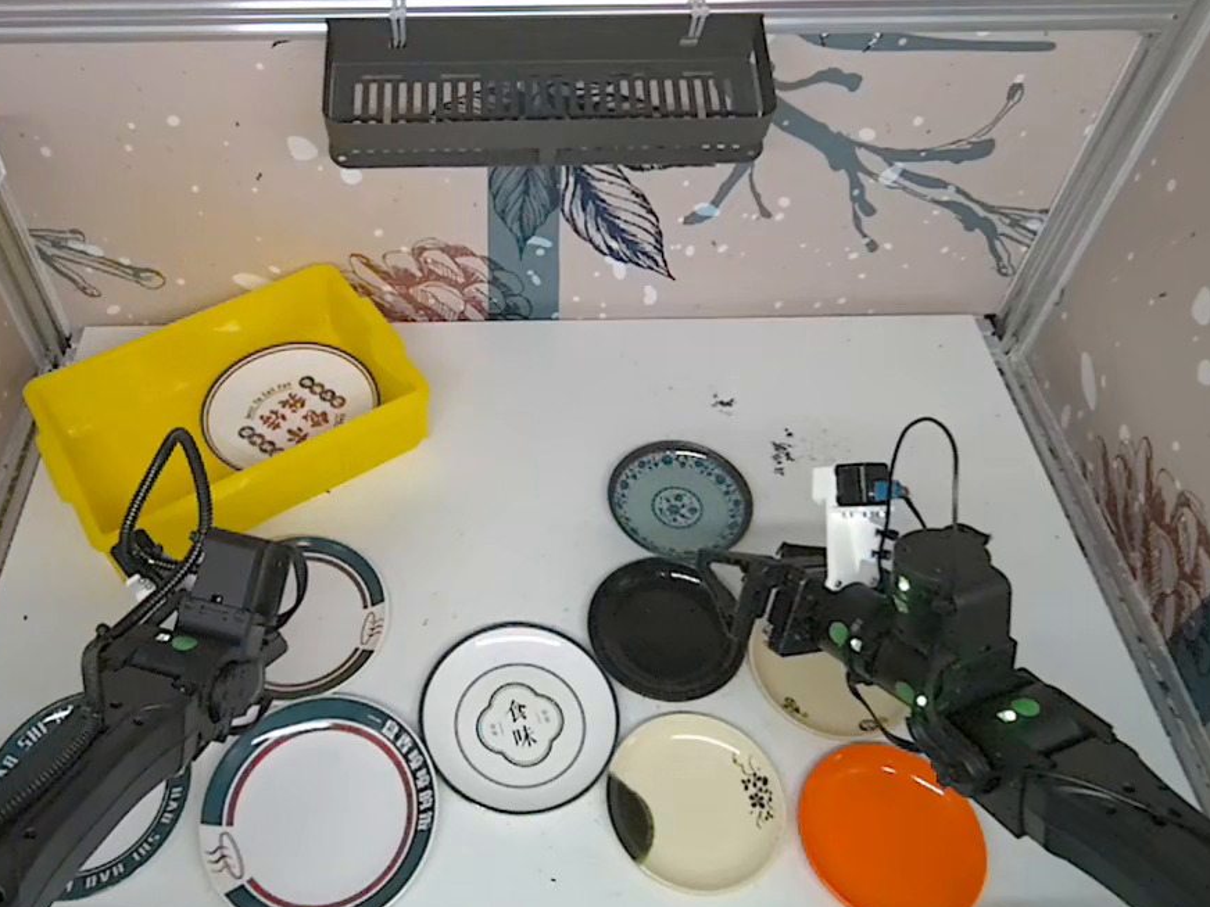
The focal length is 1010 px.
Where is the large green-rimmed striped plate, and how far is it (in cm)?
(321, 814), 85.7 cm
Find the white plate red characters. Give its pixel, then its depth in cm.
(264, 404), 116.2 cm
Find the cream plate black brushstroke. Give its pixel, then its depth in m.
(695, 799), 0.867 m
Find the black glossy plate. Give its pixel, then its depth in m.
(657, 627), 0.965 m
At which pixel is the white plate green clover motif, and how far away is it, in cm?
(521, 716), 91.6 cm
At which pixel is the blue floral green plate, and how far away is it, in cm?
(672, 498), 107.8 cm
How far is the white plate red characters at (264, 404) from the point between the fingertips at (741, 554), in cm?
58.7
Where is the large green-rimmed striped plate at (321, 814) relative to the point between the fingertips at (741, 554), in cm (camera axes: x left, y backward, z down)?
34.9, -3.2, 22.6
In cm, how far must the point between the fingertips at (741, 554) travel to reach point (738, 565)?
8.4
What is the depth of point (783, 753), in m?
0.89
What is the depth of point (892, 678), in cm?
67.8
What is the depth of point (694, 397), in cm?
118.6
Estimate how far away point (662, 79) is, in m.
0.97
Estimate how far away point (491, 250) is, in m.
1.23
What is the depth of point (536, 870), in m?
0.83
